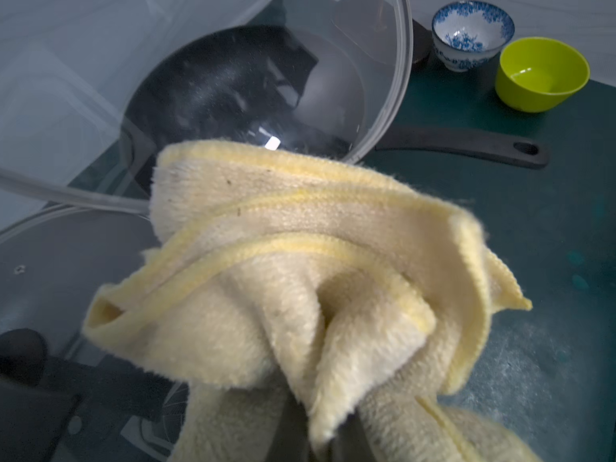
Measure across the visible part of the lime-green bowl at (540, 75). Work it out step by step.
Actual span: about 10.2 cm
Edge pixels: (535, 113), (551, 38)
Span in the image = sqrt((551 - 535)^2 + (113 - 38)^2) = 77 px
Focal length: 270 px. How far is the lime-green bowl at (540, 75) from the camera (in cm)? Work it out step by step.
Depth = focal length * actual span / span in the image = 270 * 10.2 / 77 = 35.8 cm
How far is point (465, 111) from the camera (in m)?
0.40
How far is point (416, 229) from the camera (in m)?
0.07
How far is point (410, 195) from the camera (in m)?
0.07
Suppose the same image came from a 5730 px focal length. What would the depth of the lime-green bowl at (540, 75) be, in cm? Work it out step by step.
Depth = focal length * actual span / span in the image = 5730 * 10.2 / 77 = 759.0 cm
